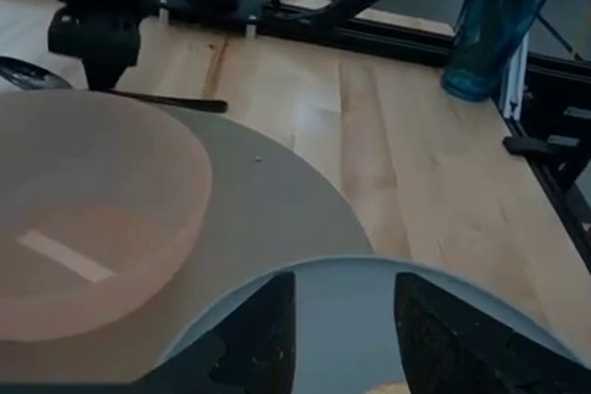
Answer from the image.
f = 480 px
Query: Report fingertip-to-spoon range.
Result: 440 millimeters
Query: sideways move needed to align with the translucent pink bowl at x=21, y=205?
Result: left: 207 millimeters
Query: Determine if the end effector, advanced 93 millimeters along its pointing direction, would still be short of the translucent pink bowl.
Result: yes
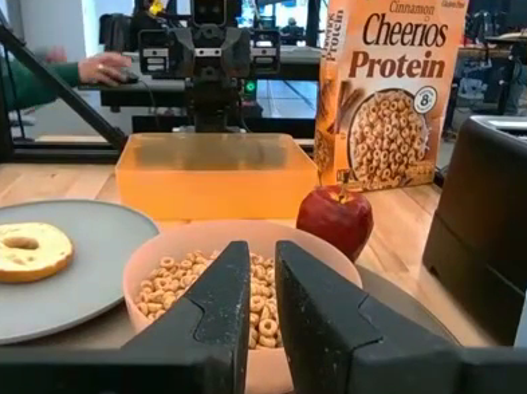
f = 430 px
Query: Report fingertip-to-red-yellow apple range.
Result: 305 millimeters
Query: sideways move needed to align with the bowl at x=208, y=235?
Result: left: 26 millimeters
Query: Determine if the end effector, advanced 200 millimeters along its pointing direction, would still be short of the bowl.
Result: yes
